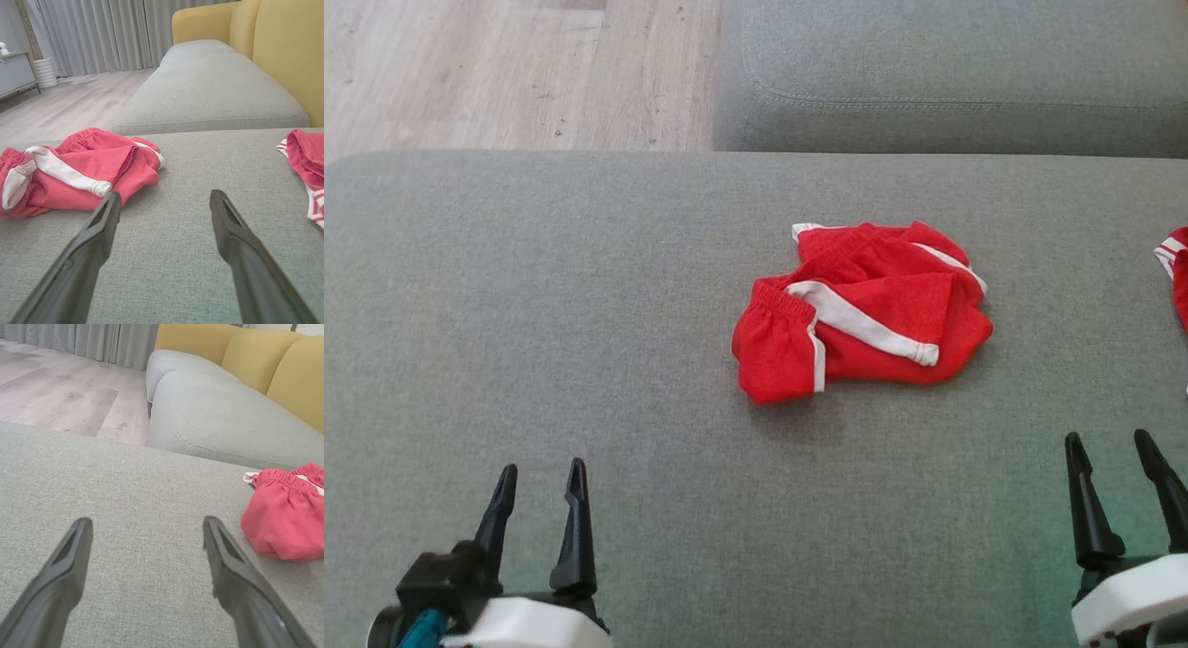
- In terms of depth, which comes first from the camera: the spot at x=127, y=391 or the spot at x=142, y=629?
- The closer one is the spot at x=142, y=629.
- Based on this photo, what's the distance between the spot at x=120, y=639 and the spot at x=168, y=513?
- Best guess: 14.1 cm.
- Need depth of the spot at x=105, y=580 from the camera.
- Maybe 20.4 cm.
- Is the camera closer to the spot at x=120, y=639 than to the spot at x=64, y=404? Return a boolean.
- True
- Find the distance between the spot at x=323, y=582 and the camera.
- Maybe 25.4 cm.
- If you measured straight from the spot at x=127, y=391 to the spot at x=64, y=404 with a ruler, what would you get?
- Estimated: 76.3 cm.
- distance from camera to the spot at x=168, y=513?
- It's roughly 29.0 cm from the lens.
